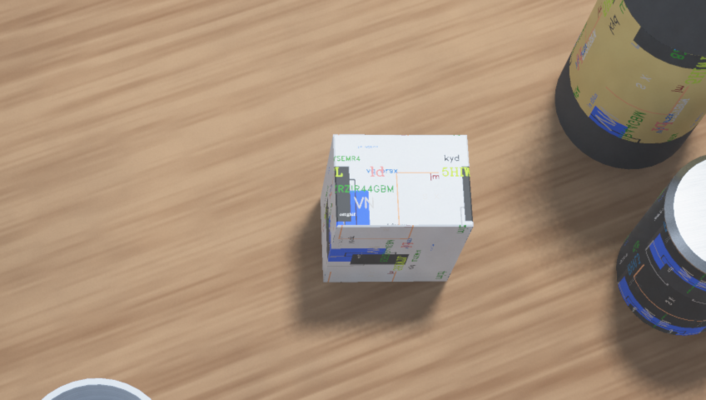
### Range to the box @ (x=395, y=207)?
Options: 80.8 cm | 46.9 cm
80.8 cm

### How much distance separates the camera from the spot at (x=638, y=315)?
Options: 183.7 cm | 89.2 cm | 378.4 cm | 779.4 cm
89.2 cm

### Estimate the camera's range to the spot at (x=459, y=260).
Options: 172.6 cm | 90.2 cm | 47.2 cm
90.2 cm

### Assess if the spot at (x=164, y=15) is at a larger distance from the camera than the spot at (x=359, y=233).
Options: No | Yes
Yes

